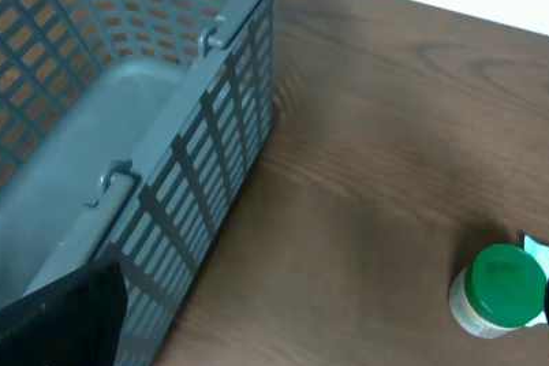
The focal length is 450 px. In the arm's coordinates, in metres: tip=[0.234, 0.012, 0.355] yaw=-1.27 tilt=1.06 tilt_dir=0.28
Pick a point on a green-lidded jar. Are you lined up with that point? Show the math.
Green-lidded jar: pixel (497, 288)
Going straight down, the gripper lands: below the image
Error right in the image ≈ 0.152 m
Error up in the image ≈ 0.072 m
Image right, in the arm's axes = (cos(yaw), sin(yaw)) = (cos(-1.27), sin(-1.27)) = (0.296, -0.955)
Image up, in the arm's axes = (-sin(yaw), cos(yaw)) = (0.955, 0.296)
Move = error right × image right + error up × image up = 0.152 × (0.296, -0.955) + 0.072 × (0.955, 0.296) = (0.114, -0.124) m
Goal = tip + move = (0.234, 0.012) + (0.114, -0.124) = (0.348, -0.112) m
Distance to move = √(0.114² + (-0.124)²) = 0.168 m
Lined up (within 0.02 m)? 0.168 ≥ 0.02, so no
